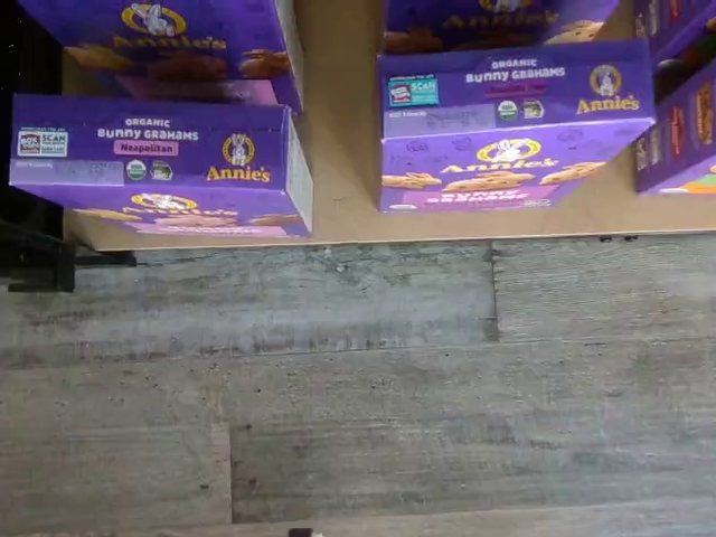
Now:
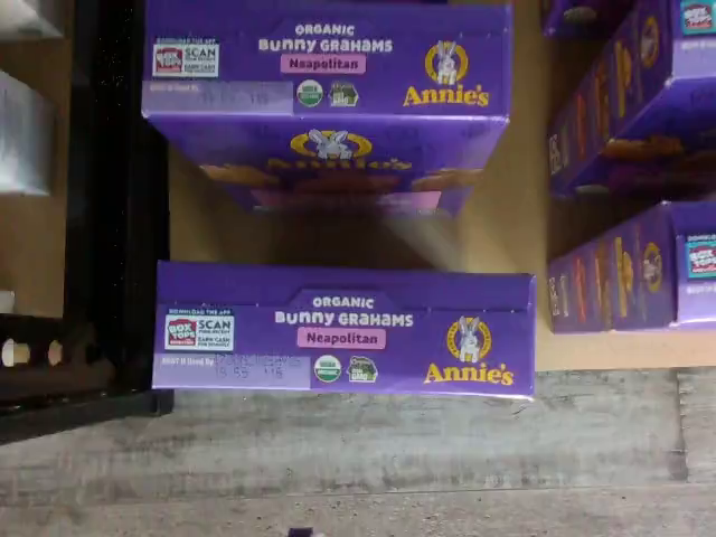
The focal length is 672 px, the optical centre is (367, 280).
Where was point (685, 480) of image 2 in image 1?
[496, 341]
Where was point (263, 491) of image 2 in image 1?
[151, 356]
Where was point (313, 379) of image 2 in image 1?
[125, 175]
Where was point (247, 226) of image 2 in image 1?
hidden
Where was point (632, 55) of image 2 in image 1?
out of view
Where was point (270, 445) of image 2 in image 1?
[157, 318]
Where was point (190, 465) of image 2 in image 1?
[88, 336]
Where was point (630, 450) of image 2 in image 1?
[453, 317]
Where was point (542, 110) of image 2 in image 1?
[373, 31]
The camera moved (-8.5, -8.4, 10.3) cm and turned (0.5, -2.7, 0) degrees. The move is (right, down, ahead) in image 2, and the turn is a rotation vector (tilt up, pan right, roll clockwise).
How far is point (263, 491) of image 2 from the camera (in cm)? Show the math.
Same point in image 1: (151, 356)
Lens distortion: small
Corrected for the turn = (151, 356) rotated by (-0.5, 2.7, 0) degrees = (185, 361)
Parallax in y = 361 - 491 = -130 px
Pixels from centre = 361 - 280 = 81 px
Depth = (focal length * move down - pixels from centre * move ahead) / parallax = (672 * (-8.4) - 81 * 10.3) / (-130) = (-5644.8 - 834.3) / (-130) = -6479.1 / (-130) = 49.8 cm
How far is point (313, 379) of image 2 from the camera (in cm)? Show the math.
Same point in image 1: (125, 175)
Lens distortion: small
Corrected for the turn = (125, 175) rotated by (-0.5, 2.7, 0) degrees = (160, 183)
Parallax in y = 183 - 379 = -196 px
Pixels from centre = 183 - 280 = -97 px
Depth = (focal length * move down - pixels from centre * move ahead) / parallax = (672 * (-8.4) - (-97) * 10.3) / (-196) = (-5644.8 - (-999.1)) / (-196) = -4645.7 / (-196) = 23.7 cm
